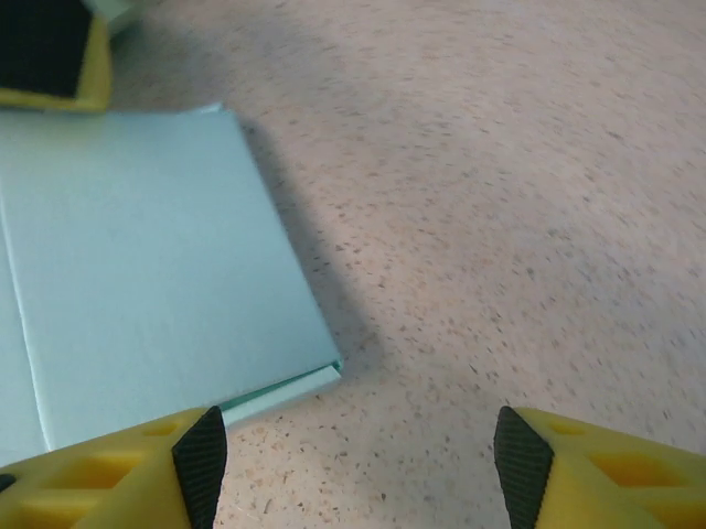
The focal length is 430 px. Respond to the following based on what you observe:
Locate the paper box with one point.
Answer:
(132,276)

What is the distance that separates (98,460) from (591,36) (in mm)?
402

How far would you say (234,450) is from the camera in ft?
0.658

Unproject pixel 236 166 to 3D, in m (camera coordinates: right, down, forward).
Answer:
(-0.060, -0.052, 0.220)

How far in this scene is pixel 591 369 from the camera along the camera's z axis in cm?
22.8

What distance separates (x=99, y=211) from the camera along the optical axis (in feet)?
0.598

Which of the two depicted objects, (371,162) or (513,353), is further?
(371,162)

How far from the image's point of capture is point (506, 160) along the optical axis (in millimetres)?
277

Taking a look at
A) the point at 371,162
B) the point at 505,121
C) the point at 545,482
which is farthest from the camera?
the point at 505,121

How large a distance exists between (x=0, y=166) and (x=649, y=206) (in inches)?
13.66

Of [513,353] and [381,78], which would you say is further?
[381,78]

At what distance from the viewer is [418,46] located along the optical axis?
0.311m

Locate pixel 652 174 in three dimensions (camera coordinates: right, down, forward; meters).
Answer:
(0.196, -0.062, 0.282)

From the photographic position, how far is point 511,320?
9.27 inches

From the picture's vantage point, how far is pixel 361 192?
0.260 m

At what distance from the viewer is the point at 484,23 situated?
32.5cm

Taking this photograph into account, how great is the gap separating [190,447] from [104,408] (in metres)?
0.096

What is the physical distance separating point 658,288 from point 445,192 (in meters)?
0.136
